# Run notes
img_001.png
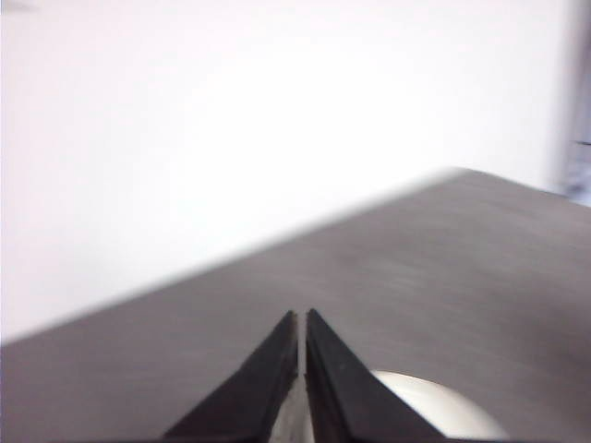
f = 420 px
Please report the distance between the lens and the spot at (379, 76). Depth: 0.869 meters.
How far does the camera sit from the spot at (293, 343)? That's 0.101 meters.
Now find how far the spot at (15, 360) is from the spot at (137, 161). That's roughly 0.349 meters.
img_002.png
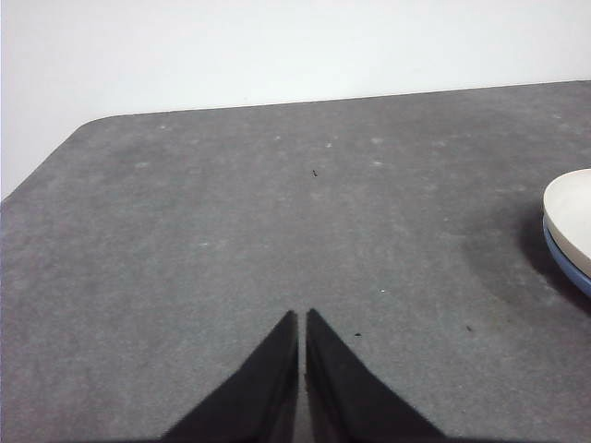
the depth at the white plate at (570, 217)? I'd say 0.344 meters.
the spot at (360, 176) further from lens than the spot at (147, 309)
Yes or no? yes
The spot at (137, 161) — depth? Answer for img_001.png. Roughly 0.674 meters from the viewpoint.
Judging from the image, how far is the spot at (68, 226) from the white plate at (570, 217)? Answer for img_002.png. The distance is about 0.449 meters.
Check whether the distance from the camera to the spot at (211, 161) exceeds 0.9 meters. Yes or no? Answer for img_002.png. no
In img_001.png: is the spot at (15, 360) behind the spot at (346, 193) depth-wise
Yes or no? no
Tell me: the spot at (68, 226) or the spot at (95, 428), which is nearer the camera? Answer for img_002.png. Pretty sure it's the spot at (95, 428).
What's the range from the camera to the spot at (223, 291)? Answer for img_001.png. Depth: 0.760 meters.
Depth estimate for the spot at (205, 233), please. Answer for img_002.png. Maybe 0.386 meters.
